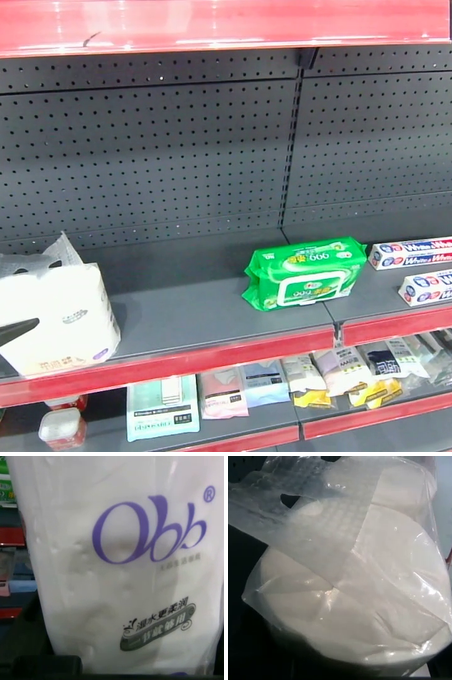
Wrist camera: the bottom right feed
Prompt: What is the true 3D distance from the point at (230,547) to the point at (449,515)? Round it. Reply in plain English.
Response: The distance from the point at (230,547) to the point at (449,515) is 7 ft.

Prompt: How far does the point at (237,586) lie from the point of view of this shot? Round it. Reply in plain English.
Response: The z-distance from the camera to the point at (237,586) is 1 ft.

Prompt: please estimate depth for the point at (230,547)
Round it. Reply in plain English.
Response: The distance between the camera and the point at (230,547) comes out to 1 ft.

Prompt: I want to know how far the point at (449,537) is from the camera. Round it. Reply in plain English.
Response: The point at (449,537) is at a depth of 6 ft.

